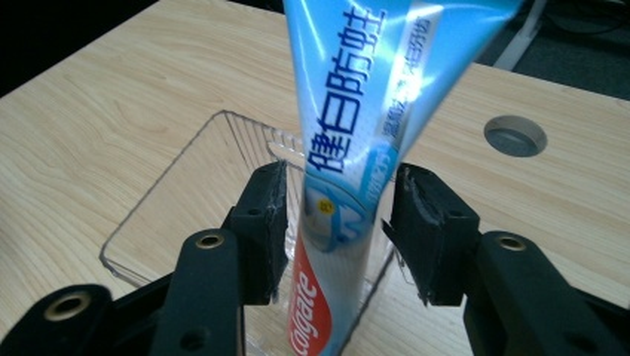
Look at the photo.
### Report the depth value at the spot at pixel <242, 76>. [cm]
approx. 37.2 cm

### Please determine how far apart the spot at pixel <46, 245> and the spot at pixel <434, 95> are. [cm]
approx. 32.8 cm

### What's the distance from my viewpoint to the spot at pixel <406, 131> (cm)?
approx. 8.2 cm

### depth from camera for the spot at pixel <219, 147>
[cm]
approx. 17.2 cm

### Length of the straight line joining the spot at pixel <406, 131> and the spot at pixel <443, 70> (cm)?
approx. 1.7 cm

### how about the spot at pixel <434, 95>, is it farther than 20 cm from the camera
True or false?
false

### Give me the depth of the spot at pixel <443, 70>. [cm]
approx. 7.8 cm

